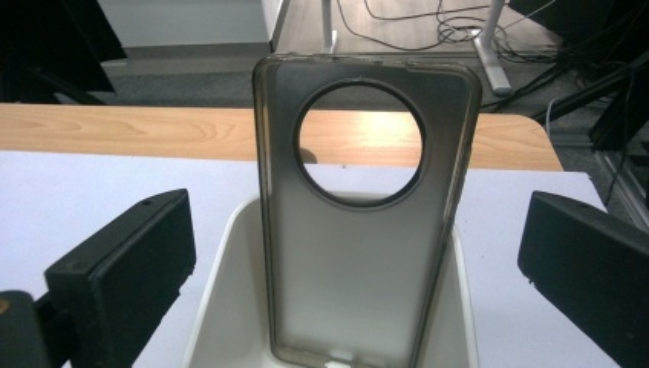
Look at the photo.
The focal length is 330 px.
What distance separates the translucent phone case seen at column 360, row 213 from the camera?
0.14 m

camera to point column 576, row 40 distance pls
1.32 m

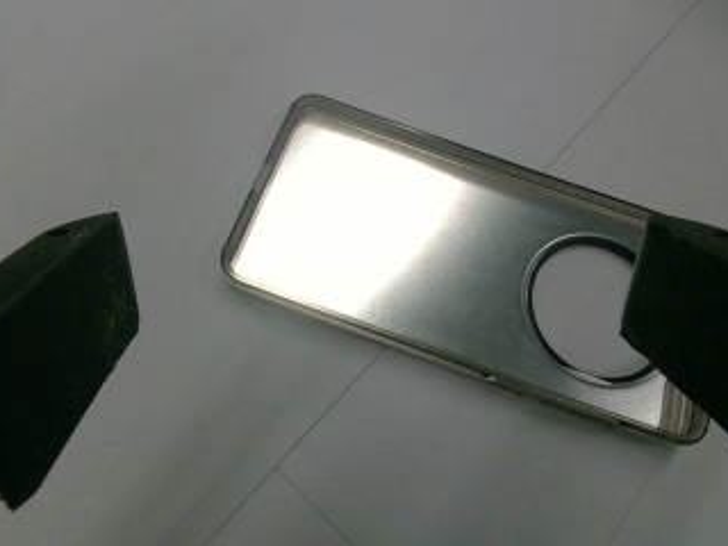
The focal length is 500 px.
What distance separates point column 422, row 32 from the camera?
0.21 m

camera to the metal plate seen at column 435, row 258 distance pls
0.18 m

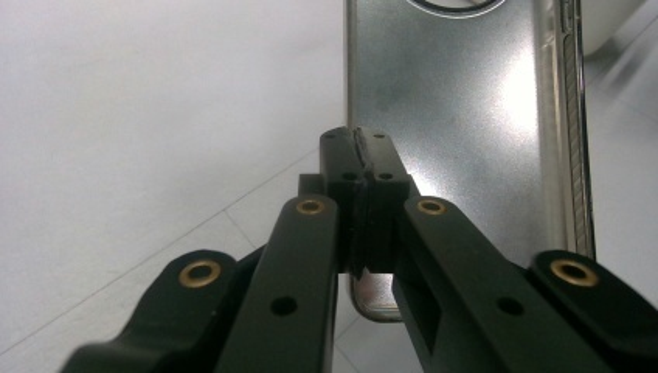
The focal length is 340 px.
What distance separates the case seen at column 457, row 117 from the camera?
0.12 m

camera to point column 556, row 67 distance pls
0.13 m

